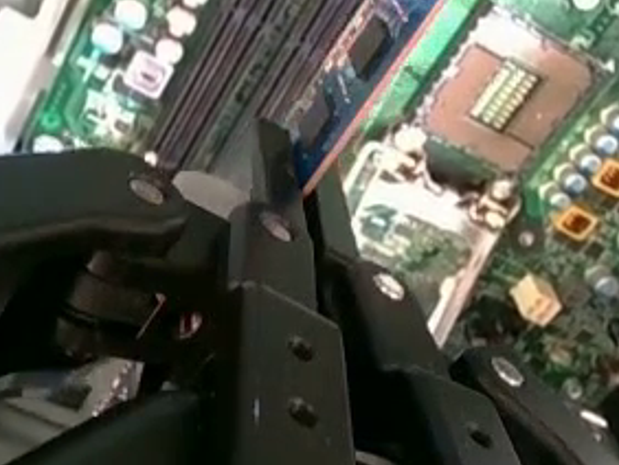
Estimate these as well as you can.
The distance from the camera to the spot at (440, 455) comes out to 8.8 cm.
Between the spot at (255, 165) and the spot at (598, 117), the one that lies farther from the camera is the spot at (598, 117).
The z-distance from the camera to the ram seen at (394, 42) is 14.0 cm.
